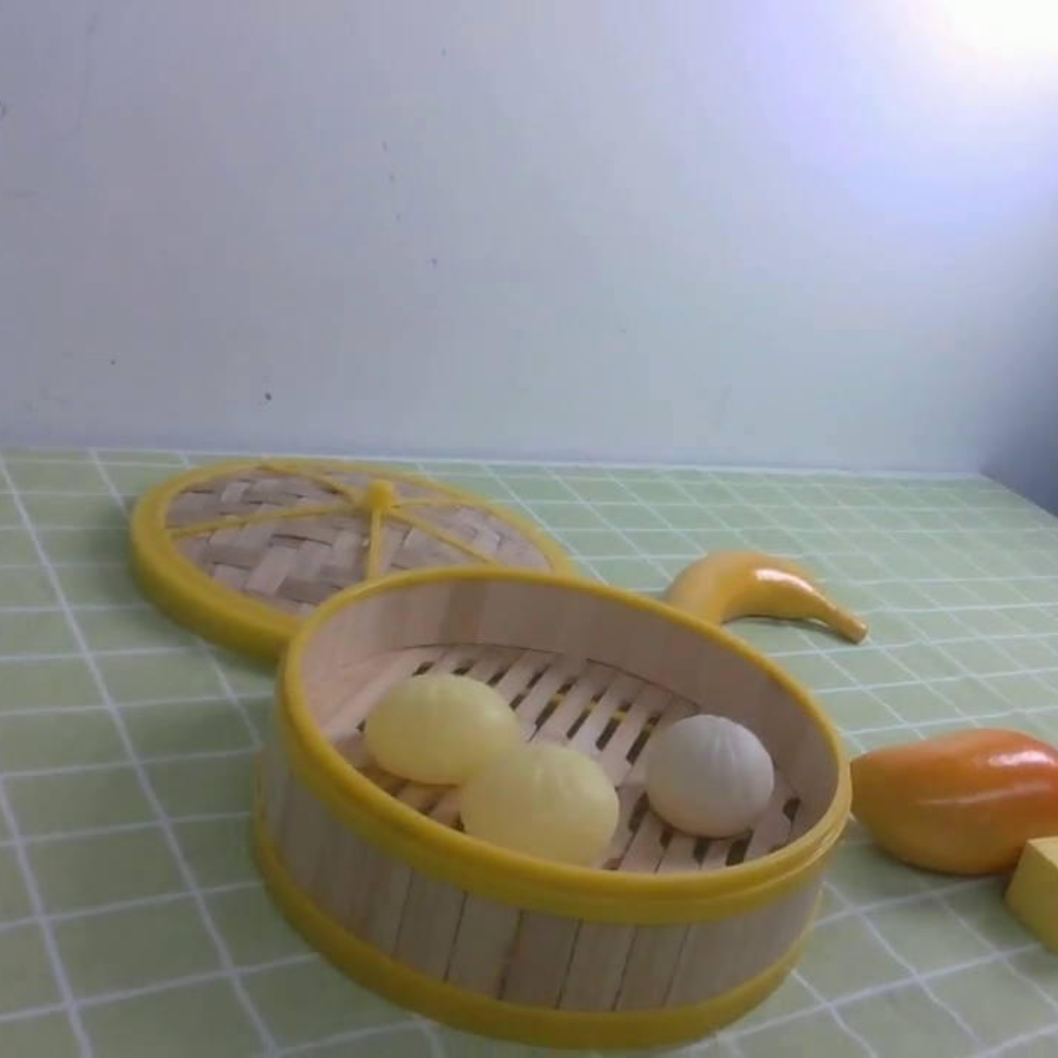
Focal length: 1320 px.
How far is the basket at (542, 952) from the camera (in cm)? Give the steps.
True size ≈ 19.4 cm
Edge pixels: (269, 747), (822, 872)
Apparent size = √((822 − 269)² + (872 − 747)²) = 567 px
Distance = focal length × true size ÷ apparent size = 1320 × 19.4 ÷ 567 = 45.2 cm
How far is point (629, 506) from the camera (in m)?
0.884
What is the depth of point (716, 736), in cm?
51.4
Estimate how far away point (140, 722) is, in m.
0.527
